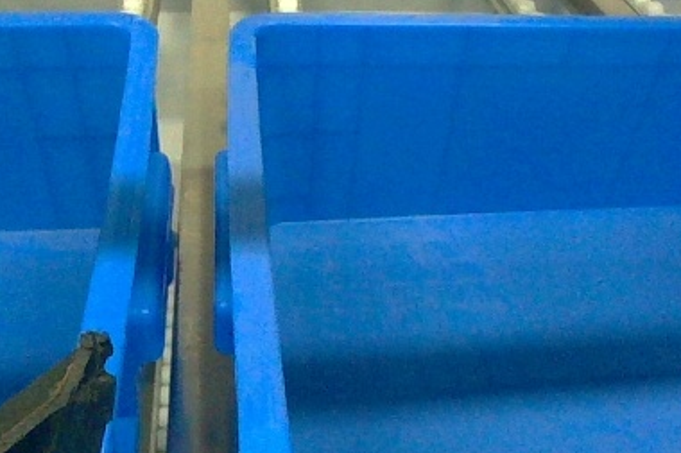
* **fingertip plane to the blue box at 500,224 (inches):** 15.1
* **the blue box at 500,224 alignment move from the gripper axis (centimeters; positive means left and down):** [-10.1, 20.6]
